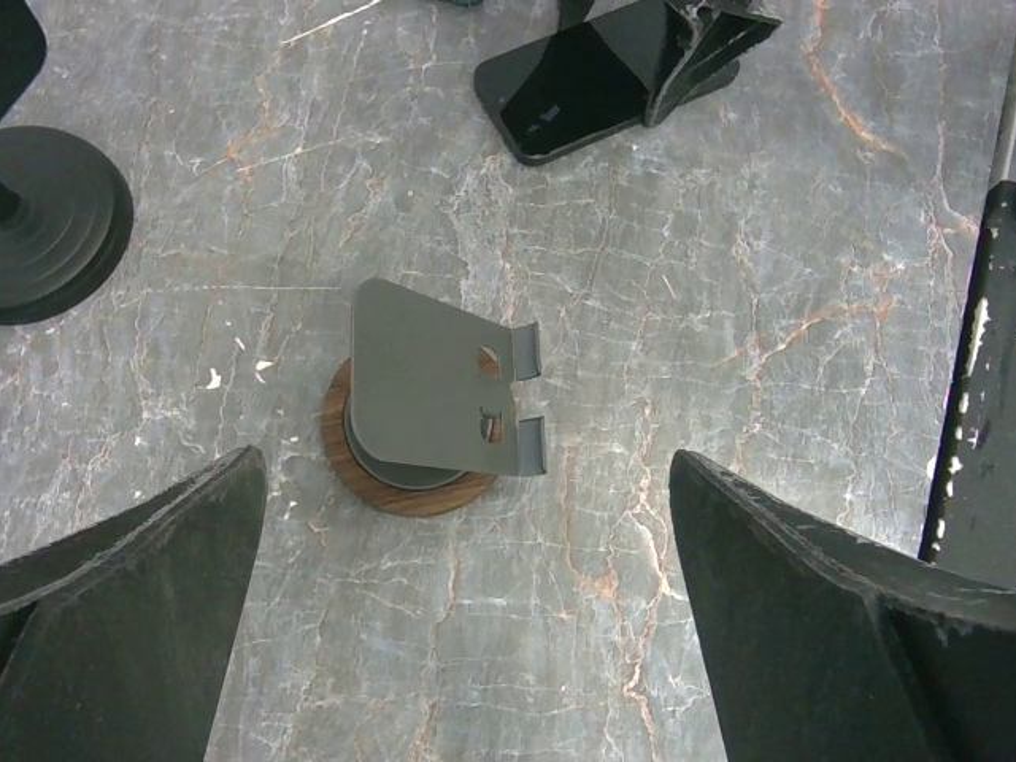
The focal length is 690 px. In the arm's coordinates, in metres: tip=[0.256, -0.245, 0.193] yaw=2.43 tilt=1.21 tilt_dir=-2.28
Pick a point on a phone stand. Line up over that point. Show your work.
Phone stand: pixel (437, 396)
Spot straight below the gripper: (485, 547)
Error right in the image ≈ -0.017 m
Error up in the image ≈ 0.050 m
Image right, in the arm's axes = (cos(yaw), sin(yaw)) = (cos(2.43), sin(2.43)) = (-0.757, 0.653)
Image up, in the arm's axes = (-sin(yaw), cos(yaw)) = (-0.653, -0.757)
Move = error right * image right + error up * image up = -0.017 * (-0.757, 0.653) + 0.050 * (-0.653, -0.757) = (-0.020, -0.049) m
New position = tip + move = (0.256, -0.245) + (-0.020, -0.049) = (0.236, -0.294) m
Distance to move = sqrt((-0.020)^2 + (-0.049)^2) = 0.053 m
Lined up to begin with (within 0.02 m)? 0.053 >= 0.02, so no
